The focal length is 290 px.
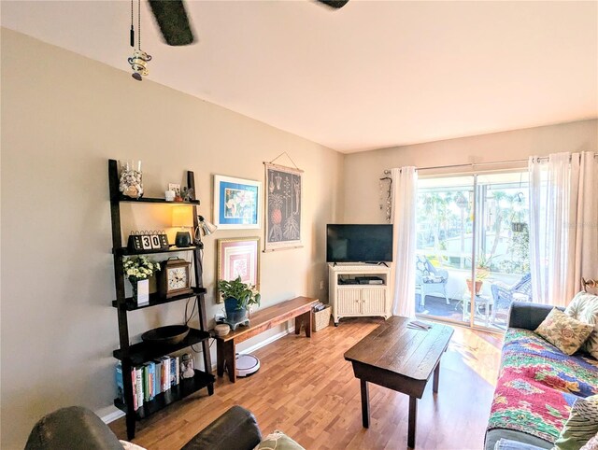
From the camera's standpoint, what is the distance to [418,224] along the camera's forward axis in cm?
436

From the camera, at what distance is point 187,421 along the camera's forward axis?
2.13 metres

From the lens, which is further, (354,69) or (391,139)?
(391,139)

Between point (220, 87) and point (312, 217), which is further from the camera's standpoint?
point (312, 217)

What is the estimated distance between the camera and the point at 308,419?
7.11ft

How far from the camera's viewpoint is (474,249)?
392cm

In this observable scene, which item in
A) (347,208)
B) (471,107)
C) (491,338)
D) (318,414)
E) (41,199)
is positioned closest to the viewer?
(41,199)

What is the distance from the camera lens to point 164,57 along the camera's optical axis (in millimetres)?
2002

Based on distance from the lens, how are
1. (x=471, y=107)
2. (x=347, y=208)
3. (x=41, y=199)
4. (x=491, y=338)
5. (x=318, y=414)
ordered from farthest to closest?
(x=347, y=208) → (x=491, y=338) → (x=471, y=107) → (x=318, y=414) → (x=41, y=199)

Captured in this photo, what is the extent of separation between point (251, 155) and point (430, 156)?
2.55 m

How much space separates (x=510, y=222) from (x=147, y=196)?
4.12 m

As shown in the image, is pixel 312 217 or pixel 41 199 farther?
pixel 312 217

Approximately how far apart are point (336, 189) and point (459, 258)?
204 centimetres

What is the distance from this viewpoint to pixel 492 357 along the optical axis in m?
3.15

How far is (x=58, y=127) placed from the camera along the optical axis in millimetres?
1889

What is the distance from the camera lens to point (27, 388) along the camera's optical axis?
1784mm

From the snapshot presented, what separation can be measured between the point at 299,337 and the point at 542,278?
2.87 meters

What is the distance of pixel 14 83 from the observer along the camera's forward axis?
67.8 inches

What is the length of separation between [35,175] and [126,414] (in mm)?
1641

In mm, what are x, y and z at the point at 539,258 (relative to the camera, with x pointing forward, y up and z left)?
(3322, -375, -2721)

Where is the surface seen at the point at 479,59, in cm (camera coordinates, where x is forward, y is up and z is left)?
(200, 113, -123)

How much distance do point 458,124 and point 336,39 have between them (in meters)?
2.25

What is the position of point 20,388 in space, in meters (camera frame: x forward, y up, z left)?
(1.76, -0.98, 1.67)
